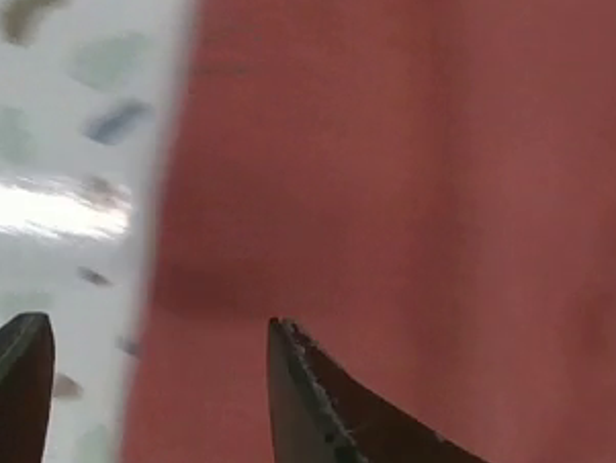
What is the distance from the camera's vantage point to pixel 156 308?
0.206 meters

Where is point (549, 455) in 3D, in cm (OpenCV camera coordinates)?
(6.3, 5.9, 22.1)

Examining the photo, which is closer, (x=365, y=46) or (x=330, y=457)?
(x=330, y=457)

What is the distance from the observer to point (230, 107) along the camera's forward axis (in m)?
0.191

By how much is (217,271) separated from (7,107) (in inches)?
2.63

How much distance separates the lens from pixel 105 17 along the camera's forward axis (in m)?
0.183

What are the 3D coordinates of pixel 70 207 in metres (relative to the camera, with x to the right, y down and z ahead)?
(-0.060, -0.006, 0.197)

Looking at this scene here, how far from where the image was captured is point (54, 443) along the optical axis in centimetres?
21.7

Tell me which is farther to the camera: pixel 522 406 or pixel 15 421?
pixel 522 406

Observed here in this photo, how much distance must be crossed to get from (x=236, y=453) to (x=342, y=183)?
8.0 cm

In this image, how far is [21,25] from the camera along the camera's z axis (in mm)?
183

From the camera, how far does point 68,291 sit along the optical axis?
0.668 ft

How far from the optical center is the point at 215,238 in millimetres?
201

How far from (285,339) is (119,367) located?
0.311 feet

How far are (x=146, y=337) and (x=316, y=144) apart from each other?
0.067 metres

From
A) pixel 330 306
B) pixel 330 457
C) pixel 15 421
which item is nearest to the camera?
pixel 330 457

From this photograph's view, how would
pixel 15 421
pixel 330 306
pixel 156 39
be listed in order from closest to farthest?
pixel 15 421
pixel 156 39
pixel 330 306

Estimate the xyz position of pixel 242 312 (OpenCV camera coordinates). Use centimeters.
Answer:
(-1.7, 2.1, 20.7)

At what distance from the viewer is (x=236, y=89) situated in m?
0.189

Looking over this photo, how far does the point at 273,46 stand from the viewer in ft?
0.611

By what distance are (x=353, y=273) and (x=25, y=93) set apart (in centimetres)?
9.3

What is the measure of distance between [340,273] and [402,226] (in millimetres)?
19

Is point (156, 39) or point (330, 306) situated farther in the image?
point (330, 306)
